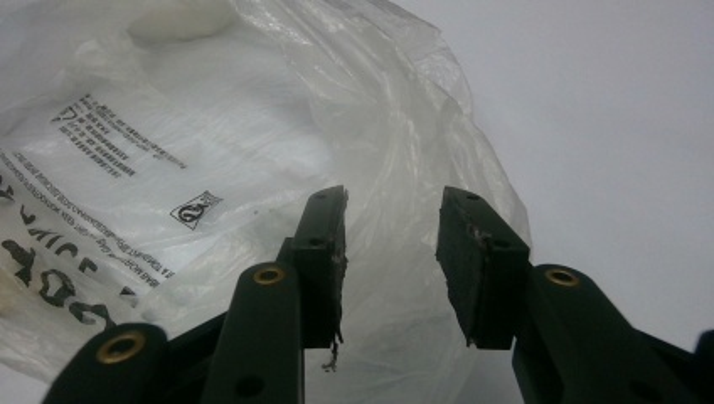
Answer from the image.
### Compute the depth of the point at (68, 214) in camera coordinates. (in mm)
176 millimeters

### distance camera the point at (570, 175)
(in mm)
200 millimeters

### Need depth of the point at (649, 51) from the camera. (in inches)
10.6 inches

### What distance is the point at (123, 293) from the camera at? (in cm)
15.0 centimeters

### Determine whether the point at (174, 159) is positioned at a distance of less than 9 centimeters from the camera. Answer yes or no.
no

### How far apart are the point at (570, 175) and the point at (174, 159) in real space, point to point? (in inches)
8.7 inches

